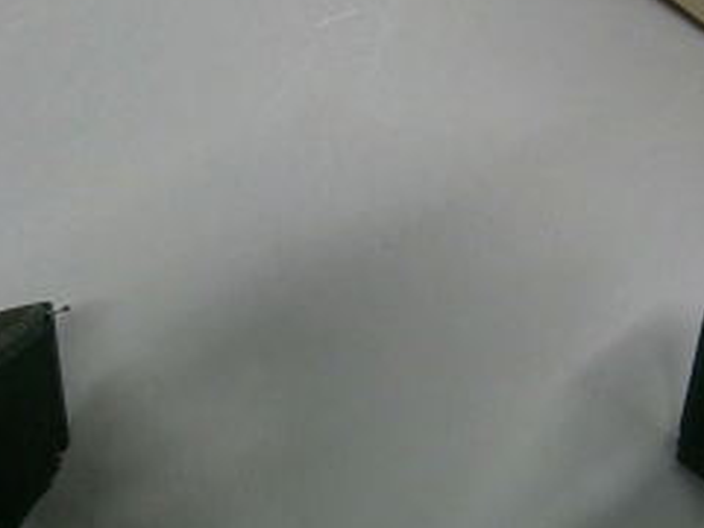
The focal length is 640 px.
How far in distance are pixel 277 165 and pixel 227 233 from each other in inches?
0.70

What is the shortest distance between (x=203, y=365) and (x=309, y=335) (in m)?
0.019

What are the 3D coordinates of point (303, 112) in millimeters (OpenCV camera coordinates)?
(-10, -31, 132)

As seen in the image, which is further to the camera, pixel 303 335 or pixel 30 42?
pixel 30 42

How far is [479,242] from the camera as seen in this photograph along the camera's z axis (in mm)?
121

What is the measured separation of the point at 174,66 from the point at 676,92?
0.350ft

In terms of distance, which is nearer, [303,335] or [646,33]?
[303,335]

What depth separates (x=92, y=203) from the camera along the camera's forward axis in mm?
121

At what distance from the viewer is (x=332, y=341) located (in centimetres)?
11.1

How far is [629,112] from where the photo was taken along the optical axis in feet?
0.446

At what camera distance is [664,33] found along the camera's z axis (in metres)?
0.146

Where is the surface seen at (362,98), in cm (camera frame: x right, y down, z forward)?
(0.2, -3.5, 13.4)

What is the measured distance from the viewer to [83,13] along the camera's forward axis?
0.142 m

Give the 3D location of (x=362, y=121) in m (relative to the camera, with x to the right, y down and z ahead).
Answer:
(0.002, -0.029, 0.132)

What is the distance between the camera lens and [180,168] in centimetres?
12.5

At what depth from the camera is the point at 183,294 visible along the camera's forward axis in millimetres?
114

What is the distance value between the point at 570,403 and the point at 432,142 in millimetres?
57

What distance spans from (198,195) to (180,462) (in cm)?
5.1

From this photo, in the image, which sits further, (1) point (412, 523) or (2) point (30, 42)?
(2) point (30, 42)

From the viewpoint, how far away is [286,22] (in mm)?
143

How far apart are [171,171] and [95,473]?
0.058 metres
